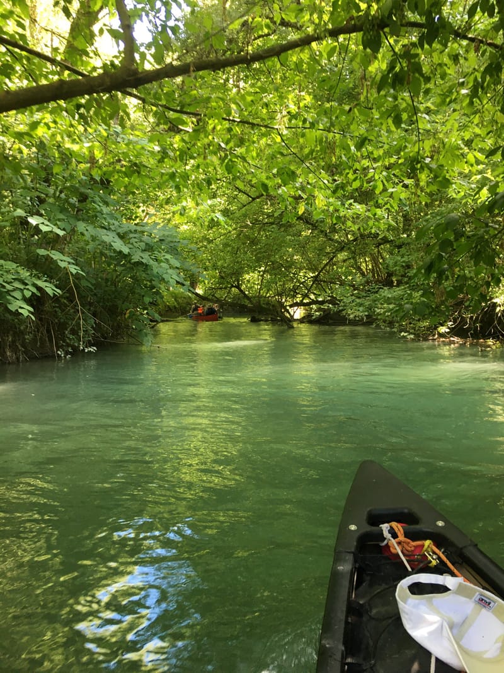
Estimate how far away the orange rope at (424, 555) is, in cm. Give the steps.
Edges: (382, 530), (469, 582)
Actual size ~ 47.4 cm
Apparent size = sqrt((469 - 382)**2 + (582 - 530)**2) = 101 px
Focal length ~ 500 px
Distance = focal length * actual size / apparent size = 500 * 47.4 / 101 = 234.7 cm
